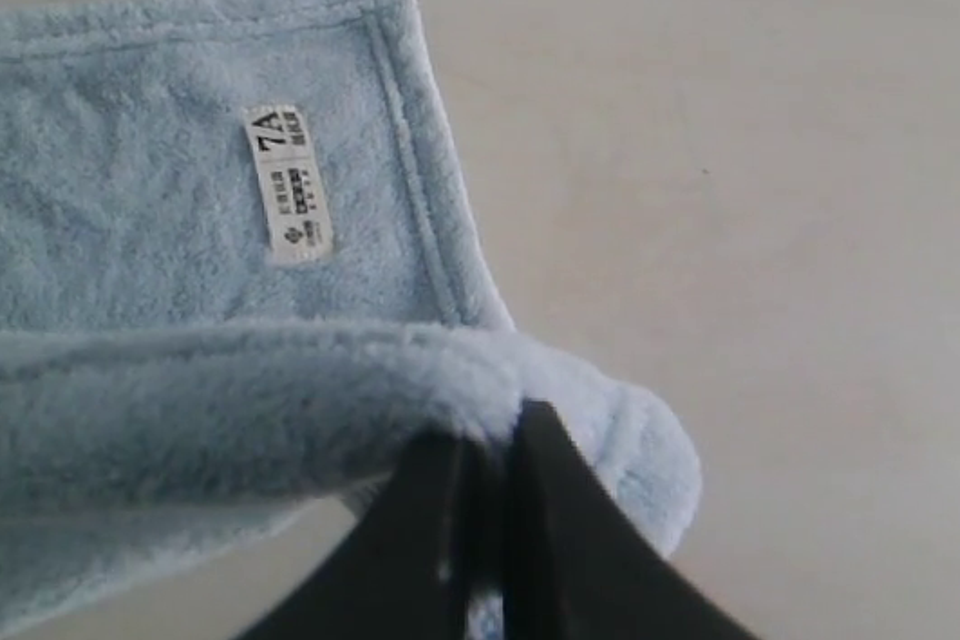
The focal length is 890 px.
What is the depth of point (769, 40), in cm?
40.6
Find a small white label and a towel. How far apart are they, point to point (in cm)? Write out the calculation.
Small white label: at (279, 145), depth: about 30.9 cm
Towel: at (207, 286), depth: about 28.3 cm
Difference in the image plane: about 5.0 cm
Depth difference = 30.9 - 28.3 = 2.6 cm
Straight-line distance = sqrt(difference in the image plane^2 + depth difference^2) = sqrt(5.0^2 + 2.6^2) = 5.6 cm
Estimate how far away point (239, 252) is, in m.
0.29
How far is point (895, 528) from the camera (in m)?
0.33
